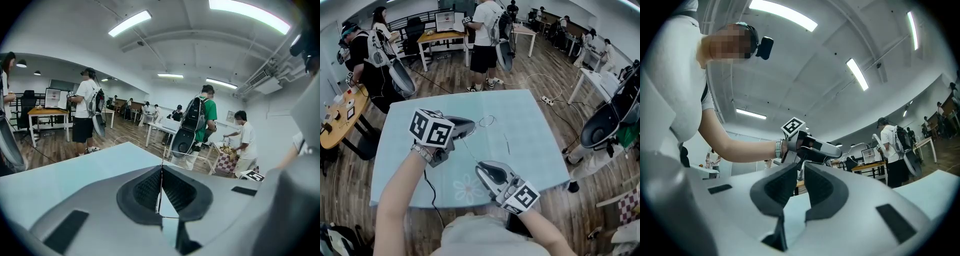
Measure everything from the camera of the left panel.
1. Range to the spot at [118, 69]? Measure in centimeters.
about 262.3 centimeters
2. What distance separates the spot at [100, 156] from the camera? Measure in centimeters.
about 49.3 centimeters
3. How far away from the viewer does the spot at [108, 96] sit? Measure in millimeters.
about 5440 millimeters
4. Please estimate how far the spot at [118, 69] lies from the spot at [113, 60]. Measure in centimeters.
about 44.9 centimeters
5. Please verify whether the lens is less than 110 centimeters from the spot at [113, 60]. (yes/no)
no
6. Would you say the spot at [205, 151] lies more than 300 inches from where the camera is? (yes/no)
no
